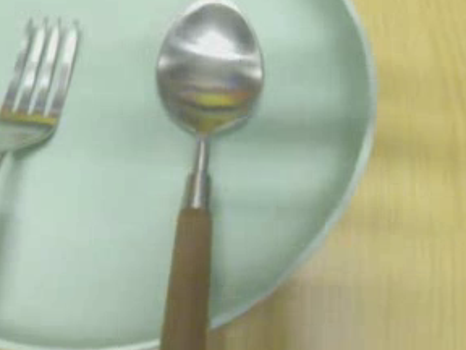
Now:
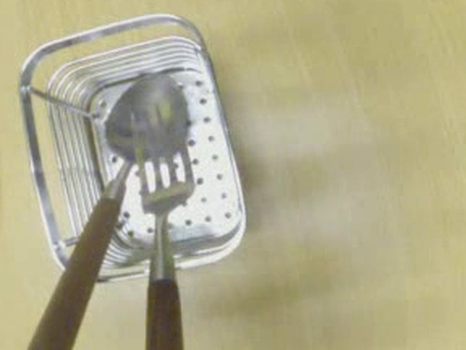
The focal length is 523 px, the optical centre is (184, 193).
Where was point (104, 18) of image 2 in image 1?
out of view
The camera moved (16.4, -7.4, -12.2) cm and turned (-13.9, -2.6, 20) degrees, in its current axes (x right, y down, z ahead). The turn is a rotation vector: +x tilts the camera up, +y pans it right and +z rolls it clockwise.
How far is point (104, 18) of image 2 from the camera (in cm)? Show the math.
In image 1: out of view, so can't triangulate
Estimated depth ≈ 28.5 cm
